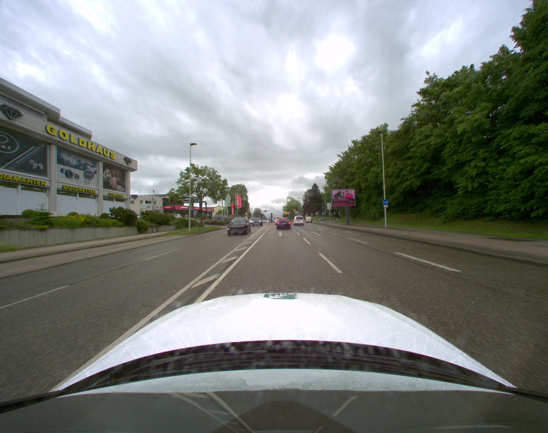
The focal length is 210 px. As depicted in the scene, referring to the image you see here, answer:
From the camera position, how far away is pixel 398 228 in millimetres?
19308

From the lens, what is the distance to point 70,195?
24867mm

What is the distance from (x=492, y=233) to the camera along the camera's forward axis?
43.0 ft

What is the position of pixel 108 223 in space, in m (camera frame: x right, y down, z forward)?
(-16.17, 0.73, 19.53)

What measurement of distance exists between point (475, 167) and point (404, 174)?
23.3ft

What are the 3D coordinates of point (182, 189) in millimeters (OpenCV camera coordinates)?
(-12915, -3457, 27922)

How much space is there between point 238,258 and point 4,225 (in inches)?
651

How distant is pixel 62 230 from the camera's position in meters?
15.4

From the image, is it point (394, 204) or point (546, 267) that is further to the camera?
point (394, 204)

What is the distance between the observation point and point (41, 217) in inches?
570

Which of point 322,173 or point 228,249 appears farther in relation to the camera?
point 322,173

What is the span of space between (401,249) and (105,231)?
2397cm

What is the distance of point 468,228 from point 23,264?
26522 millimetres

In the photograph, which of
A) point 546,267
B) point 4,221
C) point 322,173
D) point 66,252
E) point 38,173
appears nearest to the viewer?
point 546,267

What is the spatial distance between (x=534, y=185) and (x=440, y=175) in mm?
7397

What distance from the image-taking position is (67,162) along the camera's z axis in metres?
21.6

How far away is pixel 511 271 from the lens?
5.51 meters

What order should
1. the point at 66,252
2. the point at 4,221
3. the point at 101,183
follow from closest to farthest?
the point at 66,252 < the point at 4,221 < the point at 101,183

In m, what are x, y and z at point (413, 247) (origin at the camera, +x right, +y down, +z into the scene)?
(6.43, 1.52, 9.77)

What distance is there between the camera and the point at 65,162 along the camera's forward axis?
838 inches

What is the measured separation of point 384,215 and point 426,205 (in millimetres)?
9953

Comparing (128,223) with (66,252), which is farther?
(128,223)

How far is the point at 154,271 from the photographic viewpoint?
6.07 m
